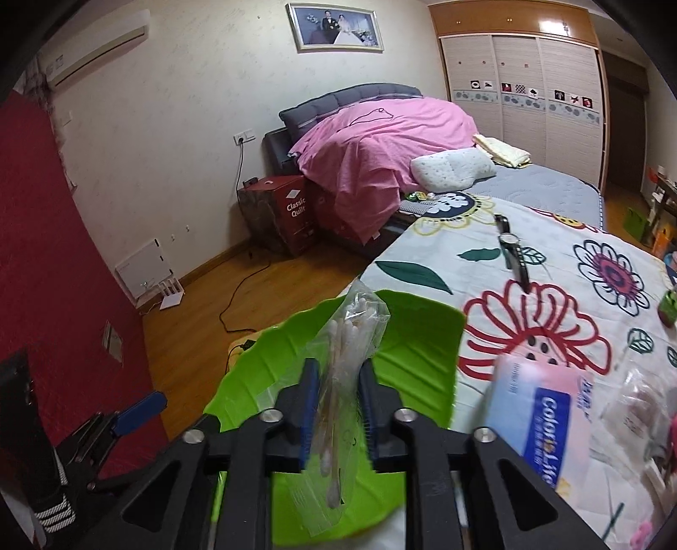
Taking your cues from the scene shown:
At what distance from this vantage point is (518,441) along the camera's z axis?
0.362 feet

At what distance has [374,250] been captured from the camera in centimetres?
150.4

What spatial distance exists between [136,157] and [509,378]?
214.0cm

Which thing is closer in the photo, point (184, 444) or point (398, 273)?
point (184, 444)

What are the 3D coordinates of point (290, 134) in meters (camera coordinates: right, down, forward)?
(-0.389, -1.278, 1.725)

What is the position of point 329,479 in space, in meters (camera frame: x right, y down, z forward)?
(-0.005, 0.085, 0.101)

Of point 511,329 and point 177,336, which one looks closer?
point 511,329

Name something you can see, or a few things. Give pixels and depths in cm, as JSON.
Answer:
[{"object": "green leaf-shaped bowl", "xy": [415, 334], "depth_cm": 22.9}, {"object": "blue-and-white tissue pack", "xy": [546, 419], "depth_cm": 11.2}, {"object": "wristwatch", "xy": [514, 254], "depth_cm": 29.6}]

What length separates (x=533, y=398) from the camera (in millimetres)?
125

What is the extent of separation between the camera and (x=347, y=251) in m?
1.72

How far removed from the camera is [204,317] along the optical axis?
152.1 cm

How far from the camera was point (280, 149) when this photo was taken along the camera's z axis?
1.77 m

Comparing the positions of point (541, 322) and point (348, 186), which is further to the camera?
point (348, 186)

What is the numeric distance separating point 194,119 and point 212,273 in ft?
4.08

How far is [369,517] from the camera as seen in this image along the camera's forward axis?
0.11 m

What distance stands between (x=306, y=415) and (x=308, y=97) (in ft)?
8.10

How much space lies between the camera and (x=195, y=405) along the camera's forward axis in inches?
40.54

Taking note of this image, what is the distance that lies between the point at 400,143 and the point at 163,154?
1607 millimetres
